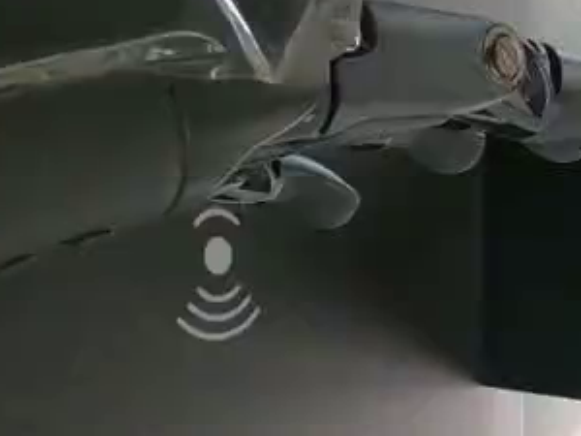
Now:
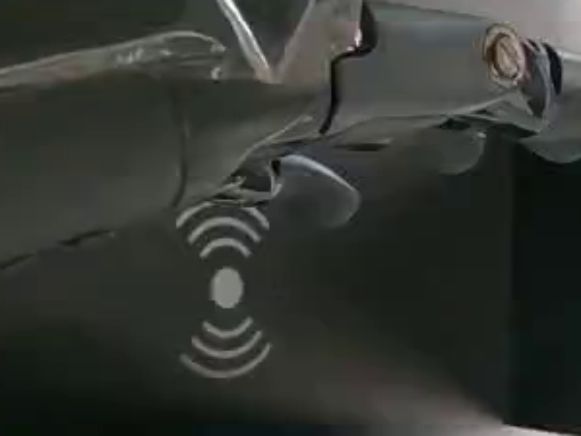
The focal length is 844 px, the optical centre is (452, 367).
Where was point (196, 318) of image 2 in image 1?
[190, 285]
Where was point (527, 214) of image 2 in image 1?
[499, 184]
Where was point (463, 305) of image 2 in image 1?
[439, 271]
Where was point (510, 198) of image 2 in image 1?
[482, 169]
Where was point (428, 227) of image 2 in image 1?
[405, 198]
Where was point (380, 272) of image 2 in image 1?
[360, 241]
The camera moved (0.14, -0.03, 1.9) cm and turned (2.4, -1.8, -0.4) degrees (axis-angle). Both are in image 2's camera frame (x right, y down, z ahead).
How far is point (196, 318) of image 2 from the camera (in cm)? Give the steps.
Same point in image 1: (190, 285)
Lens distortion: small
Corrected for the turn = (190, 285) rotated by (-2.4, 1.8, 0.4) degrees = (220, 319)
Parallax in x = 220 − 196 = 24 px
Pixels from centre = 220 − 452 = -232 px
Depth = (focal length × move right − pixels from centre × move ahead) ÷ parallax = (844 × 0.14 − (-232) × 1.9) ÷ 24 = (118.16 − (-440.8)) ÷ 24 = 558.96 ÷ 24 = 23.3 cm
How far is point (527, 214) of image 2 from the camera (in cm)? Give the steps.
Same point in image 1: (499, 184)
Lens distortion: small
Corrected for the turn = (499, 184) rotated by (-2.4, 1.8, 0.4) degrees = (526, 221)
Parallax in y = 221 − 214 = 7 px, too small to triangulate
Depth by eye ≈ 34.6 cm
